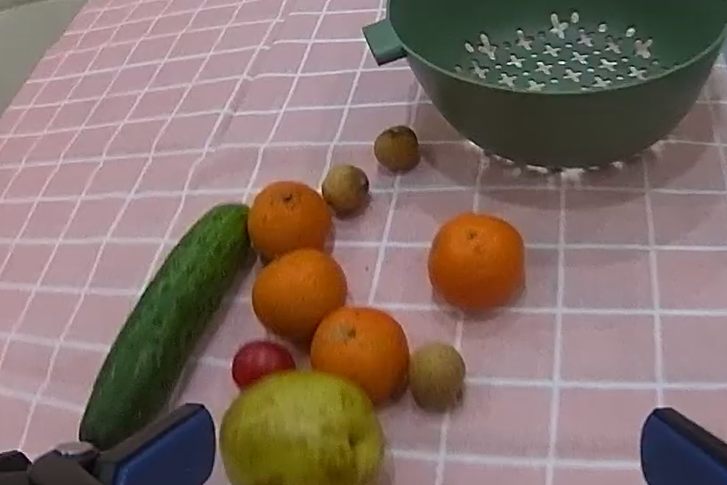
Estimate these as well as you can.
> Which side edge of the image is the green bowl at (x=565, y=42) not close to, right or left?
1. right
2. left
2
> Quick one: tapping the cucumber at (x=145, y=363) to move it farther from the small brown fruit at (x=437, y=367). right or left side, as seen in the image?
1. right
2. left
1
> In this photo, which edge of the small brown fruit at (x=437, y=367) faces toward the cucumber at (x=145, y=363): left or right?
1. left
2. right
1
